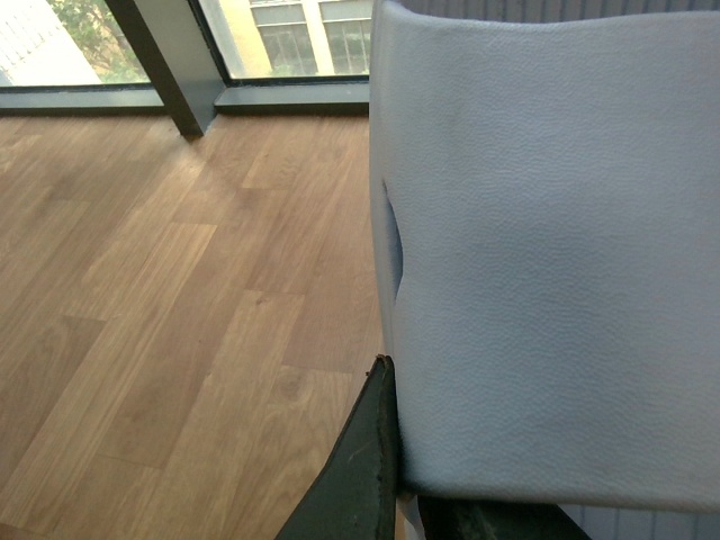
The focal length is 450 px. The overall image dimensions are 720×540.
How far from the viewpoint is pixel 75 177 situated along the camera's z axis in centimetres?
107.3

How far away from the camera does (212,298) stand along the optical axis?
30.12 inches

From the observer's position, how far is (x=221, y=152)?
3.368 feet

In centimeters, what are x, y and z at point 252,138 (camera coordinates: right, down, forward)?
(-24.8, -31.6, 103.6)

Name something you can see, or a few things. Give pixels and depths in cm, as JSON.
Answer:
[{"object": "pale blue-white slide sandal", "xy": [551, 246], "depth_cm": 6.4}]

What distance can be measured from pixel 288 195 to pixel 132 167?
445 mm

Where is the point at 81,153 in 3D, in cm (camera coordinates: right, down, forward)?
(-70.8, -31.1, 113.4)

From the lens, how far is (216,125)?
1102 millimetres

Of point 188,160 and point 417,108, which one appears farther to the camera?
point 188,160

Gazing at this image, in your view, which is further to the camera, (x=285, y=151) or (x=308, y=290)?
(x=285, y=151)

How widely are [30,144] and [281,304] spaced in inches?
38.87

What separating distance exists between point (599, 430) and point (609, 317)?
0.015m

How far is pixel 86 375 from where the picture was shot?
2.373 feet

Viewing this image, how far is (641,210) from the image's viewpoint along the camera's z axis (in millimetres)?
63

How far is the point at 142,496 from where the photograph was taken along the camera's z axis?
0.590m

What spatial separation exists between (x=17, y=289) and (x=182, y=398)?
489 millimetres

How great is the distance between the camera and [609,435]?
60 mm

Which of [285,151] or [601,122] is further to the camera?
[285,151]
